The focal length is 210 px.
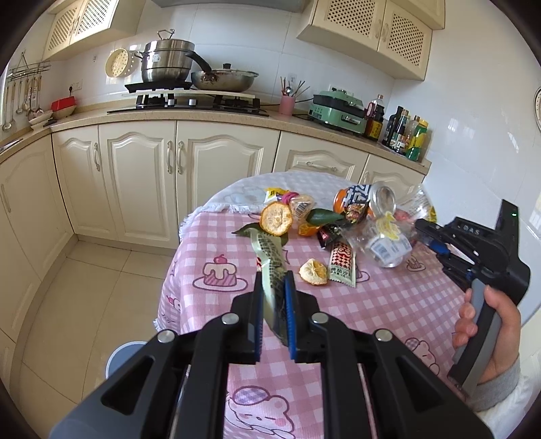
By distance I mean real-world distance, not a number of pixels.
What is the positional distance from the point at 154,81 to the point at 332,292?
44.67 inches

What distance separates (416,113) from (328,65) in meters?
0.628

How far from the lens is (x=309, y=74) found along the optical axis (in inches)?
40.68

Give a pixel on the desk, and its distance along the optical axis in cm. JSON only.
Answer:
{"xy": [372, 304], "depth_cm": 21.0}

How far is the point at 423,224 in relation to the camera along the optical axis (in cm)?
21.1

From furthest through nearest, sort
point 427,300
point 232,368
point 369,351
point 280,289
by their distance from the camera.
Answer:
point 427,300 > point 232,368 > point 280,289 > point 369,351

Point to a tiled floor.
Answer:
[85,287]

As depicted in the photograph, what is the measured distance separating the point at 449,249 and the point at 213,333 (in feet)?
0.955

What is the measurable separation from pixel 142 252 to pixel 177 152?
0.677 m

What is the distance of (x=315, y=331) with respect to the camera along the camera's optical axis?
72 mm

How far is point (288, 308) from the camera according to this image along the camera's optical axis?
0.086 meters

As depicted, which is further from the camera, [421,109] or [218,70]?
[421,109]

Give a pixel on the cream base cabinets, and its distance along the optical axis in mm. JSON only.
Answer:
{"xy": [142, 176], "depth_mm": 775}

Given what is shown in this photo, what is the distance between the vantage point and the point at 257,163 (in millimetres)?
809

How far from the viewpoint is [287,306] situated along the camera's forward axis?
0.087 m

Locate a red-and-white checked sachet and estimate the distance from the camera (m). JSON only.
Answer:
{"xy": [343, 265], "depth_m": 0.253}

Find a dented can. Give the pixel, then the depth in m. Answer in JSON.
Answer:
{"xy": [382, 203], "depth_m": 0.233}

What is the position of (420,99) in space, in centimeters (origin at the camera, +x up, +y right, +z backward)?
(76.4, 89.6, -84.4)

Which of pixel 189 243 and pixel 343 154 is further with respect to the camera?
pixel 343 154

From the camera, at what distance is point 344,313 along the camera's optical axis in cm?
19.5

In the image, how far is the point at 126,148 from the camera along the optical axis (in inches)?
26.95

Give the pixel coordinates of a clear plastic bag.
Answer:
(389, 240)

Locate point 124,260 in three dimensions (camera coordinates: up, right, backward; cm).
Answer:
(-20.0, -85.9, -97.8)
